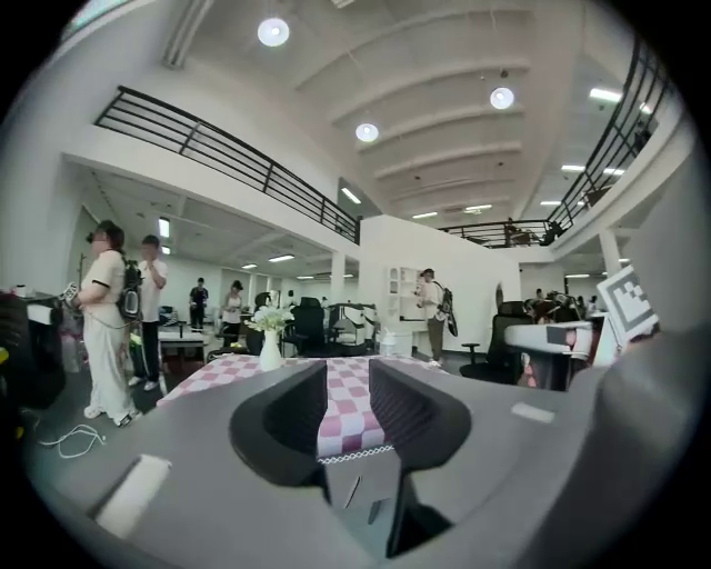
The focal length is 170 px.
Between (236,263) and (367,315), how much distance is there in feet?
15.251

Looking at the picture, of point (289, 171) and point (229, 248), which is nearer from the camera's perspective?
point (289, 171)

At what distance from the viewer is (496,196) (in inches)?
169.96

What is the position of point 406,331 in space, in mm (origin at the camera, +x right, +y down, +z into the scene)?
(1084, 984, 3136)

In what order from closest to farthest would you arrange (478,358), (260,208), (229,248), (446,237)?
(260,208), (478,358), (446,237), (229,248)

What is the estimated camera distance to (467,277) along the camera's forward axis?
3.122 metres

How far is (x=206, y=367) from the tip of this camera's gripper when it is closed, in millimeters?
895

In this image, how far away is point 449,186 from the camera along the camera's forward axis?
4958 mm

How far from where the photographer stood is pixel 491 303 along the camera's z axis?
2742 mm

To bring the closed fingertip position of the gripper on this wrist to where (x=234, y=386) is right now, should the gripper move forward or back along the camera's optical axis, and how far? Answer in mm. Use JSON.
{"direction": "back", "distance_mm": 48}

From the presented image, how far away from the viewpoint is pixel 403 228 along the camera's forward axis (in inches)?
158.29

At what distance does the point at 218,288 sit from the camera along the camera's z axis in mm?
4842

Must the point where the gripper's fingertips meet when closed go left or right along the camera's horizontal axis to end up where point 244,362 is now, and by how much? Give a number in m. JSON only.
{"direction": "left", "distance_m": 0.561}

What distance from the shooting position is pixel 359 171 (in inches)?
191.87

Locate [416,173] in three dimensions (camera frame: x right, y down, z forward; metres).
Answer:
(2.284, -3.798, 5.072)

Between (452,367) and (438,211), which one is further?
(438,211)

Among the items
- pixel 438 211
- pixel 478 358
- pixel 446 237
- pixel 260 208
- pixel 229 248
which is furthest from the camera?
pixel 438 211

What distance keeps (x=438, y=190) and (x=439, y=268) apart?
12.904 ft

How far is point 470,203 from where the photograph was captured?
487.9cm

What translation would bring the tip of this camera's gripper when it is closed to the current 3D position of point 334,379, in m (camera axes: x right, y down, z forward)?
(-0.081, 0.394, 0.591)

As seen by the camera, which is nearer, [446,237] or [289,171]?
[289,171]

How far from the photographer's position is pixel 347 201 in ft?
16.442

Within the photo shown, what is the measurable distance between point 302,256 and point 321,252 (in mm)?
634

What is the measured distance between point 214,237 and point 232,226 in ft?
3.198

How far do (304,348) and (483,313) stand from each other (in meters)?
3.316

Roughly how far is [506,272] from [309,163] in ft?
16.372

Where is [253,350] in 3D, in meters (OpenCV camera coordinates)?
(-0.988, 0.702, 1.499)
